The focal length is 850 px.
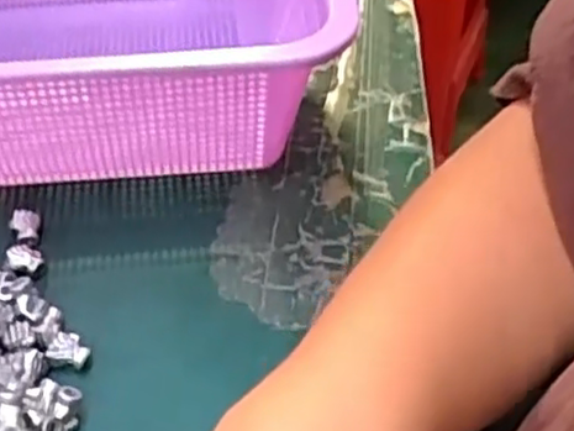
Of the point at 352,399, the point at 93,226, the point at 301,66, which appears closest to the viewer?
the point at 352,399

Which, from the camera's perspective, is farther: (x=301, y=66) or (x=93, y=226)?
(x=93, y=226)

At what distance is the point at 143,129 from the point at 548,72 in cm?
16.5

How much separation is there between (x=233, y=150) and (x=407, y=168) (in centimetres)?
9.8

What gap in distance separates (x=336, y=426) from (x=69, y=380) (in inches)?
5.96

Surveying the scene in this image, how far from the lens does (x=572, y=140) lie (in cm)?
28.5

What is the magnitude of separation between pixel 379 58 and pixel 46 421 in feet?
0.948

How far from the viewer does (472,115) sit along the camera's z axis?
180.3cm

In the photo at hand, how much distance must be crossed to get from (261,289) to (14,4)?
254mm

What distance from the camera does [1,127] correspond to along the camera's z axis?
14.07 inches

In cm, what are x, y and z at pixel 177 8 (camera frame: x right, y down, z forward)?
(-6.7, -12.2, 51.9)

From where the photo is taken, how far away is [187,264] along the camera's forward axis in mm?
385

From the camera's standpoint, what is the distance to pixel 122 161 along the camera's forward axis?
387 mm

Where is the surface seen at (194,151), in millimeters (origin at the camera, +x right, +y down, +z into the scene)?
(-42, -28, 386)

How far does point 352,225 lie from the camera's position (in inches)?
15.81

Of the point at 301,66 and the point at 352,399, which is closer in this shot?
the point at 352,399

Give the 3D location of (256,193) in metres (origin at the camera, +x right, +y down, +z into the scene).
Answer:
(-0.016, -0.010, 0.417)

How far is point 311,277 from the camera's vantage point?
38.1 cm

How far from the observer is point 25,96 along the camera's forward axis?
341mm

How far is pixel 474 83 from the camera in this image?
175.9cm

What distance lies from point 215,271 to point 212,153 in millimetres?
53

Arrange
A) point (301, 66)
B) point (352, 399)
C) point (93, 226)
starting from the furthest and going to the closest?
1. point (93, 226)
2. point (301, 66)
3. point (352, 399)
